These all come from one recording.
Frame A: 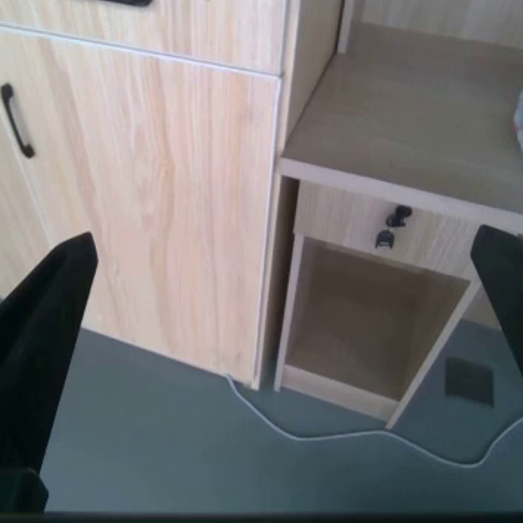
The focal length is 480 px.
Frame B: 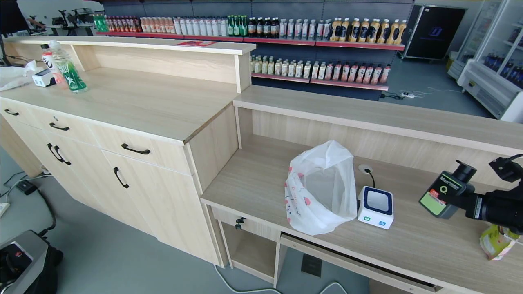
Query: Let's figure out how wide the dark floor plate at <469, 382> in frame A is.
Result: 0.107 m
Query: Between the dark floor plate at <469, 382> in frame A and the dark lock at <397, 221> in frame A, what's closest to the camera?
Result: The dark lock
